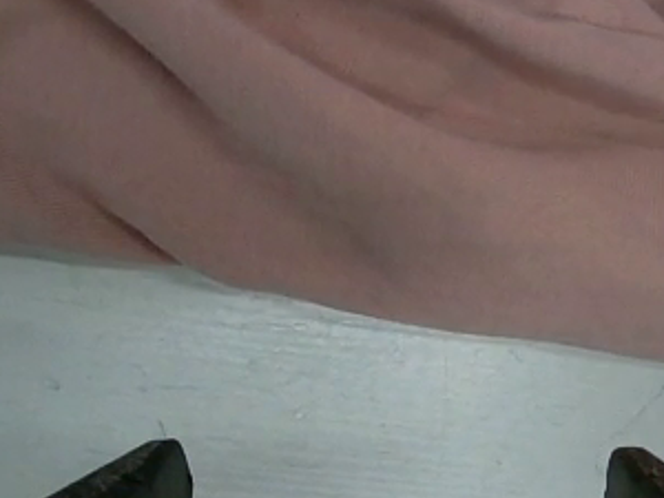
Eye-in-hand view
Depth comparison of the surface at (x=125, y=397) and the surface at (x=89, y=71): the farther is the surface at (x=125, y=397).
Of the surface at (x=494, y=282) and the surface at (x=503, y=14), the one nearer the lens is the surface at (x=503, y=14).
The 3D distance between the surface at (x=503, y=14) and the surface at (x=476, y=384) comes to eleven centimetres.
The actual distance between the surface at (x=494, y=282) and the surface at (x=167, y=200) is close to seven centimetres.
